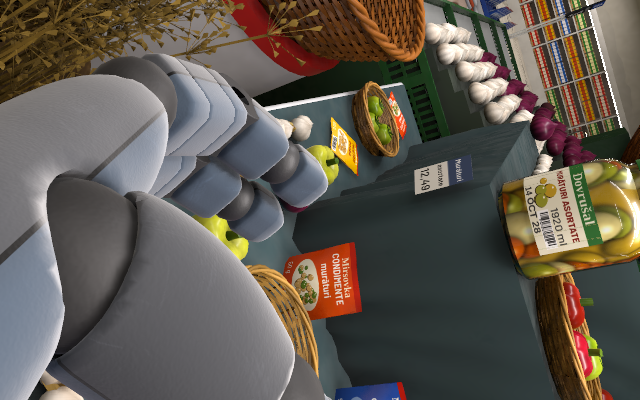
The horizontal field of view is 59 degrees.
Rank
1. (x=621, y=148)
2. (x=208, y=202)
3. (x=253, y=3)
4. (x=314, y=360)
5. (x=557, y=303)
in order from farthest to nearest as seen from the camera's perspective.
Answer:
1. (x=621, y=148)
2. (x=253, y=3)
3. (x=557, y=303)
4. (x=314, y=360)
5. (x=208, y=202)

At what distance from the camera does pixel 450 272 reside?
0.73 meters

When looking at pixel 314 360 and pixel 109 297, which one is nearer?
pixel 109 297

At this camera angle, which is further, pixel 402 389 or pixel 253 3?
pixel 253 3

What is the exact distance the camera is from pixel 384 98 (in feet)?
3.92

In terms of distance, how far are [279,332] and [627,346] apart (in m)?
1.01

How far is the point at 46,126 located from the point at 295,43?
3.606ft

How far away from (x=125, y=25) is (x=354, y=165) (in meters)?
0.49

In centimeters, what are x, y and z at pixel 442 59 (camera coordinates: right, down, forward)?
(33.4, -38.3, 154.5)

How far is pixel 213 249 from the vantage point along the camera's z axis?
7.9 centimetres

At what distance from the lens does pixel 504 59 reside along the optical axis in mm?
3278

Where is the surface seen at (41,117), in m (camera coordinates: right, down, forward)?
(-0.038, -0.011, 0.078)

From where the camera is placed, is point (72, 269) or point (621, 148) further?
point (621, 148)

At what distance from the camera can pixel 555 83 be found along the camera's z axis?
55.958 feet

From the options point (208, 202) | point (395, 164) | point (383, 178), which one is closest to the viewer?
point (208, 202)

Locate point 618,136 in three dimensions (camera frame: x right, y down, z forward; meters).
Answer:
(1.500, -0.319, 2.846)

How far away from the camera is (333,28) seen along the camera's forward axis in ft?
3.33

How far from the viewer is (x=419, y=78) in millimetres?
1546

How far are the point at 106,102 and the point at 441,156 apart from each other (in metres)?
1.09

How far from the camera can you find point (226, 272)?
79 millimetres

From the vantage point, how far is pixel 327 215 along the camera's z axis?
79.2 cm

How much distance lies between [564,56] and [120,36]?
18.29 m
